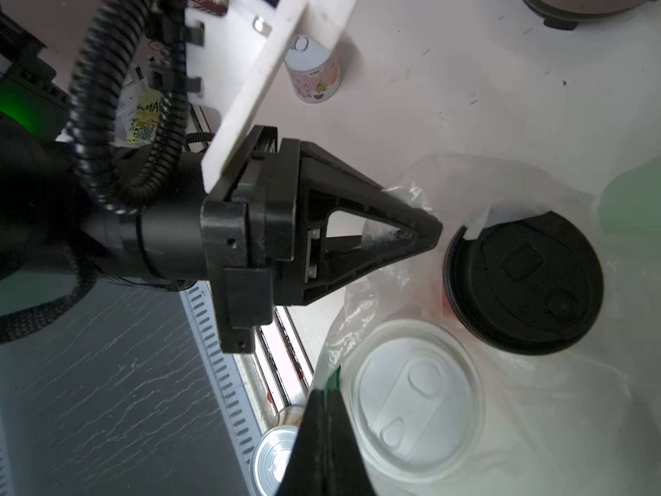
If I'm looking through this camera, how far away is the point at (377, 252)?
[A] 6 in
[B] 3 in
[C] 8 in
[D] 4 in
[A] 6 in
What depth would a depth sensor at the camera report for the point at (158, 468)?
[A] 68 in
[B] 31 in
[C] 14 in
[C] 14 in
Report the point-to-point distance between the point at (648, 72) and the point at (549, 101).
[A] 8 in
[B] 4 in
[B] 4 in
